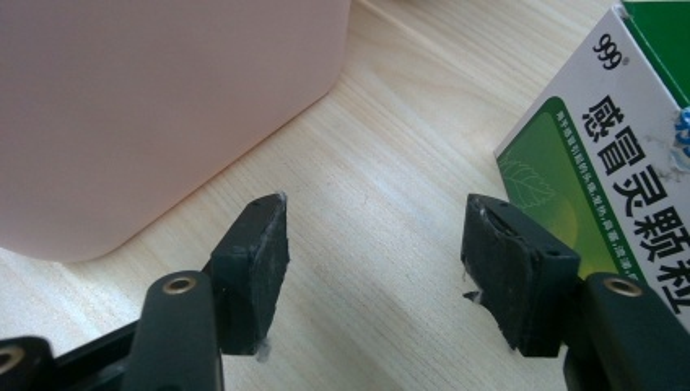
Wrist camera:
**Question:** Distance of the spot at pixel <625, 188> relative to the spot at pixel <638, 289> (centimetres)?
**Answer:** roughly 4.7 cm

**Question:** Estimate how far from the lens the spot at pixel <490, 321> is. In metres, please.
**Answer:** That's 0.130 m.

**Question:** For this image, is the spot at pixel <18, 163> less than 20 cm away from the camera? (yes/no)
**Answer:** yes

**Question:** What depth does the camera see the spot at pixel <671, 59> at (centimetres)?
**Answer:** That's 9.0 cm.

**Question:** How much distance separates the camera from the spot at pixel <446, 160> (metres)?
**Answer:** I'd estimate 0.161 m.

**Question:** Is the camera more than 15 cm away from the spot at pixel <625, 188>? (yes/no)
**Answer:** no

